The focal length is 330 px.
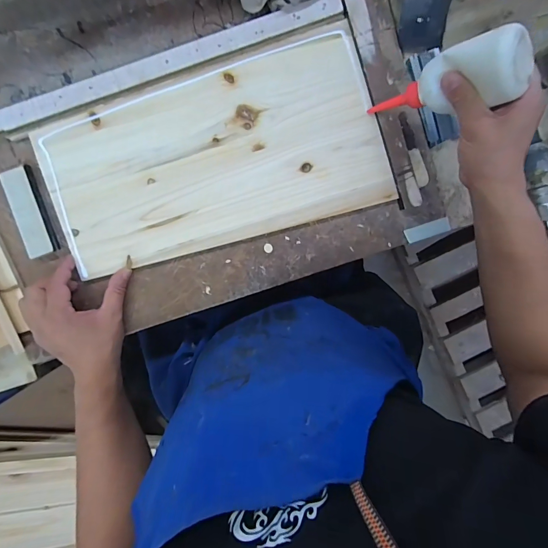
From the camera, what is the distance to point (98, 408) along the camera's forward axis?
401 mm

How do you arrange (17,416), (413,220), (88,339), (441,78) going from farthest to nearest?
(17,416)
(413,220)
(88,339)
(441,78)

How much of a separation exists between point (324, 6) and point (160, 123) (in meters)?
0.256

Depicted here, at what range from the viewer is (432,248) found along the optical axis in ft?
3.420

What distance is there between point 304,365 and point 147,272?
0.239 metres

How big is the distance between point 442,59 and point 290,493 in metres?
0.406

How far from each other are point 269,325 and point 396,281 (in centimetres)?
89.4

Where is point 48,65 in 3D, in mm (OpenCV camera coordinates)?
(-288, -266, 403)

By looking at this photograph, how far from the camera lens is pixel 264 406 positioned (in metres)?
0.299

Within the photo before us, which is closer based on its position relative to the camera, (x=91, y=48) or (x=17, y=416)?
(x=91, y=48)

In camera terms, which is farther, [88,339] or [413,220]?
[413,220]

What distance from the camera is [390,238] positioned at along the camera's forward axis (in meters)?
0.449

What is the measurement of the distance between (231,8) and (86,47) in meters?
0.191

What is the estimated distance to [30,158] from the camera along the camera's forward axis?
41.1cm

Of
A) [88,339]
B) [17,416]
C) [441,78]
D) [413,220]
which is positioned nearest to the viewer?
[441,78]

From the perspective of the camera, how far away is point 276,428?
0.273 metres

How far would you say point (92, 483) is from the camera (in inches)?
15.53

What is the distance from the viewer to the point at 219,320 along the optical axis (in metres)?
0.537

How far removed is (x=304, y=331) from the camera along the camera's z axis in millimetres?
422

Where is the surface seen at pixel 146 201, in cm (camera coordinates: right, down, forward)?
(-16.4, -9.4, 41.7)

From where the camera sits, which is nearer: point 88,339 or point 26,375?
point 88,339

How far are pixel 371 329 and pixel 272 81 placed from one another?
1.211ft

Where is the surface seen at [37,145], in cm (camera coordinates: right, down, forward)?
(-29.5, -16.0, 40.1)
